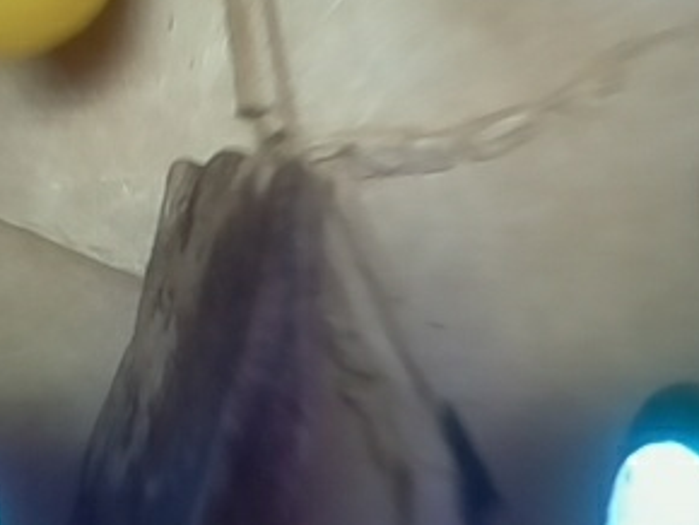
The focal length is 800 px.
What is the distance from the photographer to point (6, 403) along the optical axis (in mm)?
94

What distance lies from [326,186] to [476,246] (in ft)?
0.07

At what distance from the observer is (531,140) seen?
0.10 meters

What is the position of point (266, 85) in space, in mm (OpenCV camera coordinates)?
(-10, -22, 97)

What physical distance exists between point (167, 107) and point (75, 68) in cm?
1.3

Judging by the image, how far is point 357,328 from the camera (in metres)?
0.10

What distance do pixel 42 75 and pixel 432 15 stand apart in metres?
0.05

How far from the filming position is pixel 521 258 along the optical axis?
0.332 ft

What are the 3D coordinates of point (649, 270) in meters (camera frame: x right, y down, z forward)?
(0.038, 0.001, 0.103)

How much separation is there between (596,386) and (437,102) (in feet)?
0.13

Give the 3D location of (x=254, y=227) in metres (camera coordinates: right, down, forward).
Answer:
(-0.011, -0.004, 0.097)

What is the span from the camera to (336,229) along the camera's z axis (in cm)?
9.8

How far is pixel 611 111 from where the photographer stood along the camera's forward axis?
0.334 feet

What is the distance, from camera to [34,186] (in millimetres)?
95

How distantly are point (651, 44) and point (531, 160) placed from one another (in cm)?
2.2

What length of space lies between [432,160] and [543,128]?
0.01m

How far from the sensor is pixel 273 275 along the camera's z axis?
0.10 metres

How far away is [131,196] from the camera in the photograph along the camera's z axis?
0.315 feet
